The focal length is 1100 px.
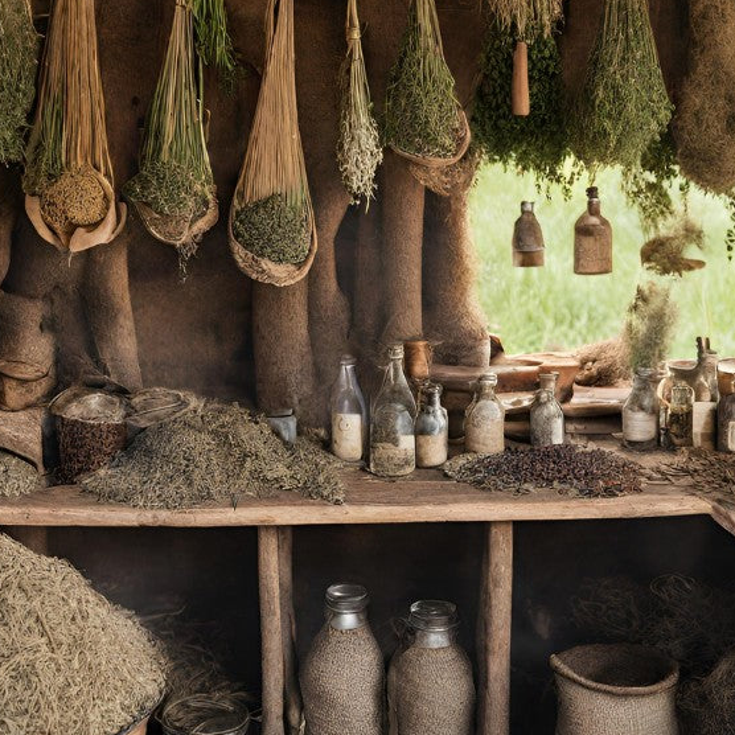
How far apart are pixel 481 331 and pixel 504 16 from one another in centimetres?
134

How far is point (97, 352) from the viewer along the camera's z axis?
4270mm

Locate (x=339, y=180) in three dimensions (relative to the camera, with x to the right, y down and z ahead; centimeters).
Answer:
(-11, -70, 414)

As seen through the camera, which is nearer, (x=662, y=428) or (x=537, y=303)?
(x=662, y=428)

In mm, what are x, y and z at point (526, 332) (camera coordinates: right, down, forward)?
(729, -161, 5042)

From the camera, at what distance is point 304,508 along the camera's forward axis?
356cm

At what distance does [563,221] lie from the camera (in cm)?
504

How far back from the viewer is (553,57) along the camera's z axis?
3.93m

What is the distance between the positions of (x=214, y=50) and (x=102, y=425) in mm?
1335

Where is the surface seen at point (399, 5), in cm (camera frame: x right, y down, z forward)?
(12, -132, 399)

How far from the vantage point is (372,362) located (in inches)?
171

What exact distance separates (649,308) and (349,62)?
66.4 inches

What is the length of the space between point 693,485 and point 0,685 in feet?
7.47

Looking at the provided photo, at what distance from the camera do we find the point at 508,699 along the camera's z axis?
12.8 ft

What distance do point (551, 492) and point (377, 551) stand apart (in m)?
1.10

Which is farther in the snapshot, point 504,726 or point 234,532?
point 234,532

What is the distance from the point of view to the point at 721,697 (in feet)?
12.0

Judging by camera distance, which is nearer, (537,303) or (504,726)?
(504,726)

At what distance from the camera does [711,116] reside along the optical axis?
3.73m

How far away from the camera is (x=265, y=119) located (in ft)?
12.3

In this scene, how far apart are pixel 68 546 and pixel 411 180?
6.56 ft
